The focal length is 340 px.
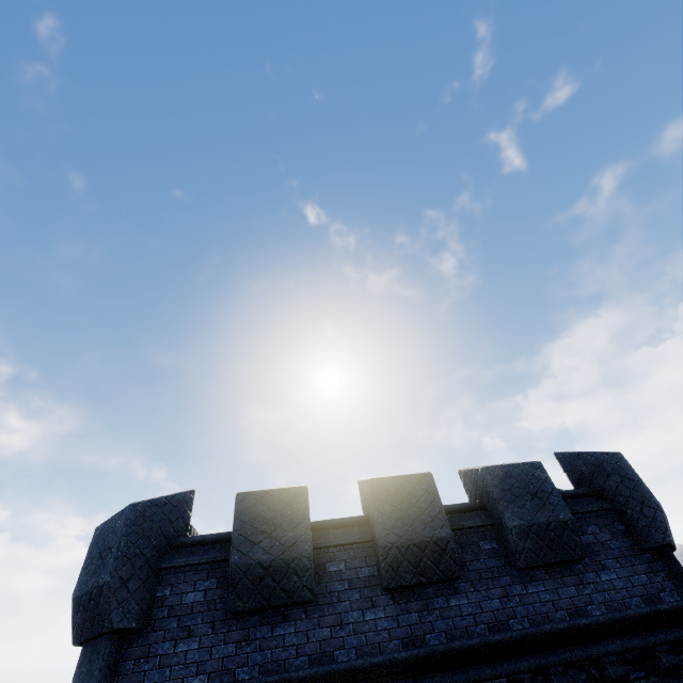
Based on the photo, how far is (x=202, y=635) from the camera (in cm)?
541

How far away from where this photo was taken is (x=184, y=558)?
6070 millimetres

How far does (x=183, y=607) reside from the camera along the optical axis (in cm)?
564

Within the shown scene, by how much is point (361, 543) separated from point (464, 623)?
2059 millimetres

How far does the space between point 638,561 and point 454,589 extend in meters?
3.76

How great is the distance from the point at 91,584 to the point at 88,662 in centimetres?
102

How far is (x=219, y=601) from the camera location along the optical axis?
573 centimetres

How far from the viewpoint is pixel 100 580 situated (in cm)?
551

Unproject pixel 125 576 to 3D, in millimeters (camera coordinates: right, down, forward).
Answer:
(-3513, 3825, 5551)

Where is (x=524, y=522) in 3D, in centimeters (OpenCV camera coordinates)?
(347, 343, 647)

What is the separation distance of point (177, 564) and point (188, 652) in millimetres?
1259

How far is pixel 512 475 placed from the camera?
23.4ft

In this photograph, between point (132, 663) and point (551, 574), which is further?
point (551, 574)

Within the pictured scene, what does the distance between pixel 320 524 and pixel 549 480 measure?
479cm

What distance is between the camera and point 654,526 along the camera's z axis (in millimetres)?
6730

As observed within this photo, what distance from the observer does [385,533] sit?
6160 mm

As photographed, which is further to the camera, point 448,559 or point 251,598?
point 448,559

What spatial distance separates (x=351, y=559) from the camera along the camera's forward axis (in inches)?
247

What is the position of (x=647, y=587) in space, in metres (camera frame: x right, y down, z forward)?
(5.62, 4.52, 6.28)

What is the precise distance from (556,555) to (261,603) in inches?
209

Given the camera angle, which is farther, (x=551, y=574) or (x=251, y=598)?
(x=551, y=574)
